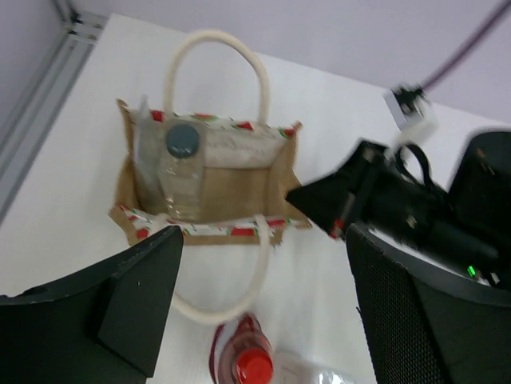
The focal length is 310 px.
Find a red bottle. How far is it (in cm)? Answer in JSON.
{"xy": [240, 358], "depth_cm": 24.6}
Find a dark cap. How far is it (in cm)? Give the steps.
Pixel: (184, 139)
Endpoints: (165, 141), (199, 141)
Span in pixels = 199 − 165 = 34 px
Actual span ≈ 3.3 cm
Depth = focal length × actual span ÷ span in pixels = 310 × 3.3 ÷ 34 = 30.1 cm
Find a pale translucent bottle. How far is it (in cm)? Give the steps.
Pixel: (181, 163)
Endpoints: (160, 170), (203, 173)
Span in pixels = √((203 − 160)² + (173 − 170)²) = 43 px
Actual span ≈ 4.4 cm
Depth = focal length × actual span ÷ span in pixels = 310 × 4.4 ÷ 43 = 31.7 cm
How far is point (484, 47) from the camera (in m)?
0.520
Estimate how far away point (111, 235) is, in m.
0.443
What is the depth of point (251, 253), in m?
0.470
